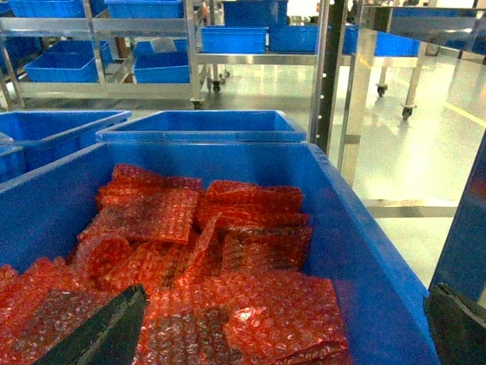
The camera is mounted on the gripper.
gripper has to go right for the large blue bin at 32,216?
no

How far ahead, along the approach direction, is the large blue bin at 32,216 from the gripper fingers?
~23.7 centimeters

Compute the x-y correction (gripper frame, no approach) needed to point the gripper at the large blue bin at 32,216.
24.6 centimeters left; 11.5 centimeters down

